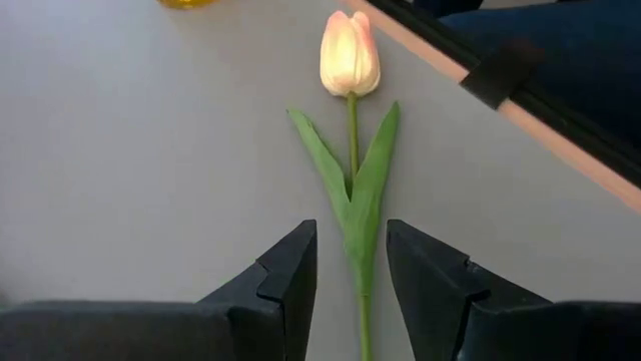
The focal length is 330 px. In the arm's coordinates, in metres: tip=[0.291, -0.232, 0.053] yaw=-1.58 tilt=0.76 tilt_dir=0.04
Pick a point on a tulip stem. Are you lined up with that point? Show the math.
Tulip stem: at (359, 263)
Going straight down, the gripper lands at: (349, 265)
Error right in the picture ≈ 0.004 m
Error up in the picture ≈ 0.001 m
Picture right, in the arm's axes = (cos(yaw), sin(yaw)) = (cos(-1.58), sin(-1.58)) = (-0.009, -1.000)
Picture up, in the arm's axes = (-sin(yaw), cos(yaw)) = (1.000, -0.009)
Move = error right × picture right + error up × picture up = 0.004 × (-0.009, -1.000) + 0.001 × (1.000, -0.009) = (0.001, -0.004) m
New position = tip + move = (0.291, -0.232) + (0.001, -0.004) = (0.292, -0.236) m
Distance to move = √(0.001² + (-0.004)²) = 0.004 m
Lined up (within 0.02 m)? 0.004 < 0.02, so yes
